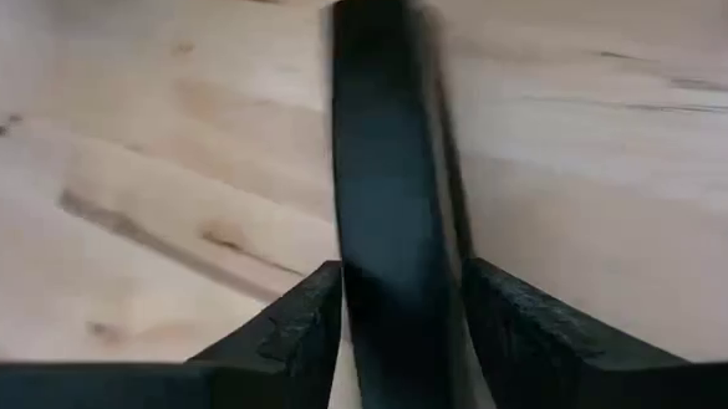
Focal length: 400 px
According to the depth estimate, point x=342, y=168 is 11.7 cm from the camera.
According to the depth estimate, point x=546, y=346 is 6.6 cm from the camera.
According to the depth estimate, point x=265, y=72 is 18.6 cm from the camera.
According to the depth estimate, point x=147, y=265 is 20.1 cm from the camera.
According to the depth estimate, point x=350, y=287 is 11.2 cm from the camera.
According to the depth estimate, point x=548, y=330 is 6.6 cm from the camera.
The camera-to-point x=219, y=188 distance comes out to 19.0 cm.
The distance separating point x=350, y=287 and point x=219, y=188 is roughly 10.6 cm.
